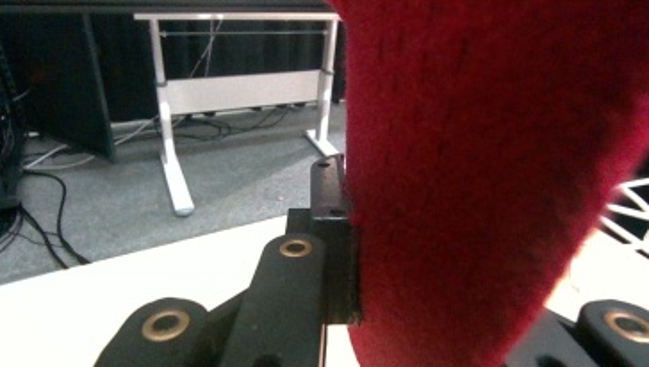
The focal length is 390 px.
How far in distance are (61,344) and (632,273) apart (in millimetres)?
660

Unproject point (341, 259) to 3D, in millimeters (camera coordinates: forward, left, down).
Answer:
(89, -4, 17)

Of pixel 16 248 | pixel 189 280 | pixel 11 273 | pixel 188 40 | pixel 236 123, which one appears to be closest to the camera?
pixel 189 280

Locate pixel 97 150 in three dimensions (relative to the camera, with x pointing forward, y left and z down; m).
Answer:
(1.500, 0.894, -0.130)

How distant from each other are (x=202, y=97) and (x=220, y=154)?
1.066ft

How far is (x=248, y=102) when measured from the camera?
1.727m

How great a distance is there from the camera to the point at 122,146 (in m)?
1.813

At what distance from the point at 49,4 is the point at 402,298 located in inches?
39.05

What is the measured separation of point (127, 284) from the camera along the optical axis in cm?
41.4

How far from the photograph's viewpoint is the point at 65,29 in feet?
4.174

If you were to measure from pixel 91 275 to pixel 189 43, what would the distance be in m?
1.524

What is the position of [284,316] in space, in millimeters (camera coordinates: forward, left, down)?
(59, 6, 20)

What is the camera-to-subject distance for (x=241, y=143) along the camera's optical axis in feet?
6.416

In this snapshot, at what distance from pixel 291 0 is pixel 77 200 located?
3.612 ft

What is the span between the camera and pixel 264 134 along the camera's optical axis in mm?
2055

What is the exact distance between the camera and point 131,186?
61.68 inches

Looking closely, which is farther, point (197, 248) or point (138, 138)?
point (138, 138)

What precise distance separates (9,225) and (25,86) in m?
0.618

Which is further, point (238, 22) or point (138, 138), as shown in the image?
point (138, 138)

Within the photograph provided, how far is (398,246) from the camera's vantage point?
0.233ft

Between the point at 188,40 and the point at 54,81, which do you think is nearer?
the point at 54,81

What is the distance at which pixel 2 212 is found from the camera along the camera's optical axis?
1.305 meters

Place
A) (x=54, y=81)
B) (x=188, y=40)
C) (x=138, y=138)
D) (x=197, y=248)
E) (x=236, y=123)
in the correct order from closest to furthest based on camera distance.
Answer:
(x=197, y=248) < (x=54, y=81) < (x=188, y=40) < (x=138, y=138) < (x=236, y=123)
